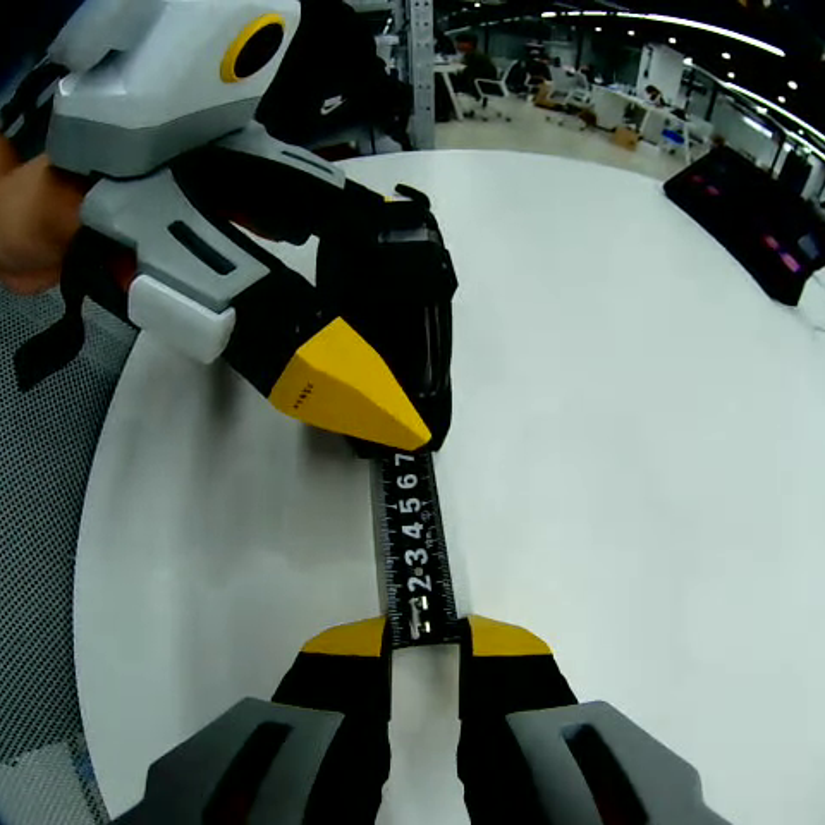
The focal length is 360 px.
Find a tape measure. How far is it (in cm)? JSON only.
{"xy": [420, 605], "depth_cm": 10.9}
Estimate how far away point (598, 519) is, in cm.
14.2
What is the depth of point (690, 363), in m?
0.182
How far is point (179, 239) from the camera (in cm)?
7.4
